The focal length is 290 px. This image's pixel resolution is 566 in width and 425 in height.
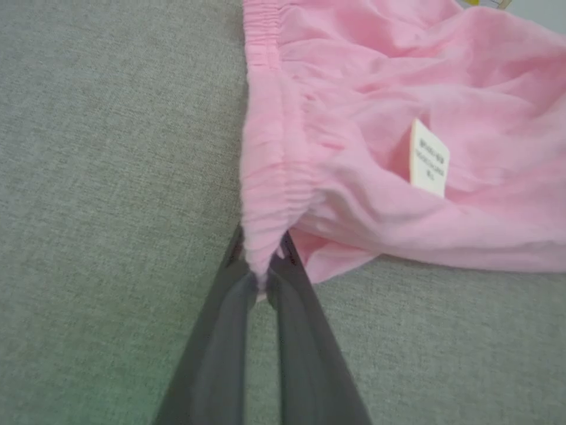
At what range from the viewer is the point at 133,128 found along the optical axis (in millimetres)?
123

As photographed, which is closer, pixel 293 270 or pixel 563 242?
pixel 293 270

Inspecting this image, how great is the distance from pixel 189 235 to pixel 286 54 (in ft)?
0.377

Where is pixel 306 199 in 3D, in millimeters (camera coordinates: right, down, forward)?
(7, -4, 90)

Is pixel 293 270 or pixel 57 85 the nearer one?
pixel 293 270

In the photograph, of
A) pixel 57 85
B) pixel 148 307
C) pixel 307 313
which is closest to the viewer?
pixel 307 313

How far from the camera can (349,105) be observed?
0.453 ft

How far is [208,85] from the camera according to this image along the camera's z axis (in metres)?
0.144

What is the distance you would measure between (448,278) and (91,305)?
146mm

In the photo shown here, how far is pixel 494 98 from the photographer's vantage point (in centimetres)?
15.7

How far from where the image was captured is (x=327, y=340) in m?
0.064

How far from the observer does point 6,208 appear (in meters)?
0.096

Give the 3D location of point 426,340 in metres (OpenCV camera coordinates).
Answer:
(0.058, 0.052, 0.123)

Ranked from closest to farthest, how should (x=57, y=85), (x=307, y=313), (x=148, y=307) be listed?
(x=307, y=313) < (x=148, y=307) < (x=57, y=85)

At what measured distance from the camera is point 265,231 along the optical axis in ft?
0.280

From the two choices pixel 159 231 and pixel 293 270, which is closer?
pixel 293 270

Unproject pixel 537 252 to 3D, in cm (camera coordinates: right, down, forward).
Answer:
(11.6, 1.8, 14.1)

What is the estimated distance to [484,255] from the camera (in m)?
0.135

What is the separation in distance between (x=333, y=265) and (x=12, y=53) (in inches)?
7.28

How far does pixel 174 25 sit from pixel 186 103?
0.198 ft

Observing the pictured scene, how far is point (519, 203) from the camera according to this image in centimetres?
14.7

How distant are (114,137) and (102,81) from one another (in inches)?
1.38
